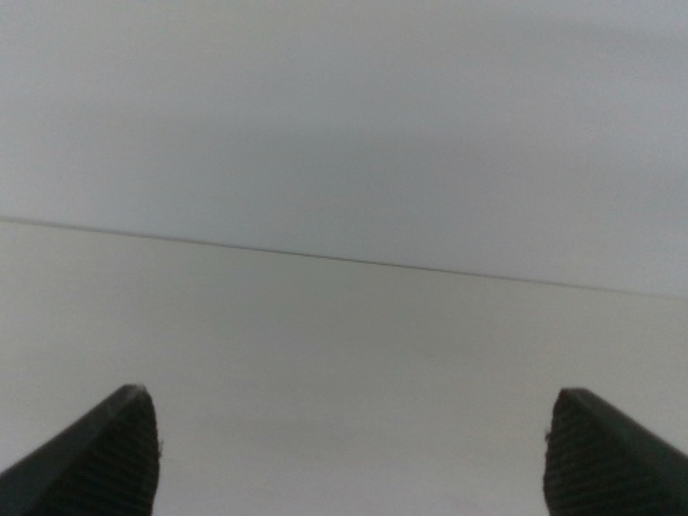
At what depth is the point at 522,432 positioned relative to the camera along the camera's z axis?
56.4cm

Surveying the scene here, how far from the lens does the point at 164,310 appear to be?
0.596m

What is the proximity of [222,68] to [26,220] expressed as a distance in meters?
0.300

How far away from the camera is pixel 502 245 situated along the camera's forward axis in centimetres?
61.4

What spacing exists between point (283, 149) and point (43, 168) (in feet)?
0.723

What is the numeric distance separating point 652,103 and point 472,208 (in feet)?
0.529

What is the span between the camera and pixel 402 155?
525 millimetres

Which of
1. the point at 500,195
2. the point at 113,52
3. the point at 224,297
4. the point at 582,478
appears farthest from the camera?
the point at 224,297

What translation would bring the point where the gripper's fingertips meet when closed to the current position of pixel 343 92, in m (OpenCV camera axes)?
(-0.002, -0.154, 0.357)

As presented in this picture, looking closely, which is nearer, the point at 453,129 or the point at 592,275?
the point at 453,129

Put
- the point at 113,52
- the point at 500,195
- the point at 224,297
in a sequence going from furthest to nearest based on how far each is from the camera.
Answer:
the point at 224,297 → the point at 500,195 → the point at 113,52

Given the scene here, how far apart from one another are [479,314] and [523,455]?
0.448ft

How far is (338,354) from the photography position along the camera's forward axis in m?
0.588

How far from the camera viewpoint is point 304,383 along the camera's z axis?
0.568m

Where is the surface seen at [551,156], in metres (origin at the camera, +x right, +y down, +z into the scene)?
(0.161, -0.079, 0.517)

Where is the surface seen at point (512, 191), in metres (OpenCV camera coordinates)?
(0.141, -0.056, 0.553)

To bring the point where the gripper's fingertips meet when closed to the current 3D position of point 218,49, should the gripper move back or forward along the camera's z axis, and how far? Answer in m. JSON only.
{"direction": "forward", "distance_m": 0.333}

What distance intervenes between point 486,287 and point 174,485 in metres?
0.344

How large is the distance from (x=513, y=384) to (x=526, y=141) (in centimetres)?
22.0

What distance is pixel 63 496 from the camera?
0.079 metres

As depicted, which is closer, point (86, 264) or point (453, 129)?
point (453, 129)

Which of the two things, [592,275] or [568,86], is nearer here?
[568,86]

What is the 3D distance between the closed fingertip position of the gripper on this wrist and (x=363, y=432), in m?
0.444

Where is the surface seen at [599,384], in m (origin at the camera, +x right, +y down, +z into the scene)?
(0.230, 0.115, 0.600)

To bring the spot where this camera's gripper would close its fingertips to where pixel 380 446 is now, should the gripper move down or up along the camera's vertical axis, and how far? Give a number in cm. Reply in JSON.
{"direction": "down", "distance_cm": 12.5}

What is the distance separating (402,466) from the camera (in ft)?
1.755

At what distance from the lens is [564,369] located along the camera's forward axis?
0.604m
